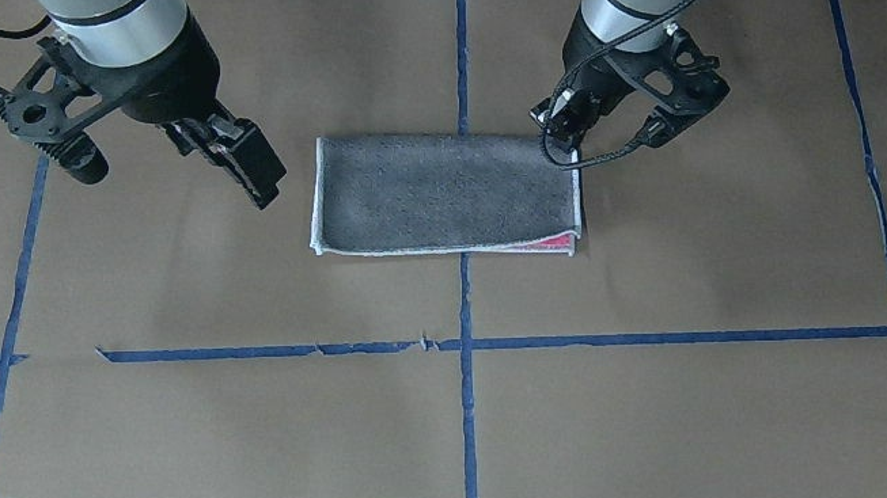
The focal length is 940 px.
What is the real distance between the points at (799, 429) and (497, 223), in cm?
32.5
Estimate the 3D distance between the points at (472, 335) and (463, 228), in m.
0.10
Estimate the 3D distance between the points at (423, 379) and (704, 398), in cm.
24.6
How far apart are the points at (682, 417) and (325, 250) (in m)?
0.35
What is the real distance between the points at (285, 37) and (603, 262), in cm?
40.2
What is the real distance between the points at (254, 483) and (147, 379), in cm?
13.5
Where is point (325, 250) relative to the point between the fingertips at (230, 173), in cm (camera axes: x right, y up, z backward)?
5.6, -6.4, -9.7
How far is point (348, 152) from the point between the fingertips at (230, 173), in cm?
15.1
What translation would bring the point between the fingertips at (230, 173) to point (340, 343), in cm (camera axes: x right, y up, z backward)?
7.4, -14.7, -7.2
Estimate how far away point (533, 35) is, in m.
0.97
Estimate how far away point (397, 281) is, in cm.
85.2
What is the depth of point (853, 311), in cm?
86.6
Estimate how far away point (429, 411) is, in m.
0.81
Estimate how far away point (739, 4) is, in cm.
100.5
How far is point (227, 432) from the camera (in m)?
0.79
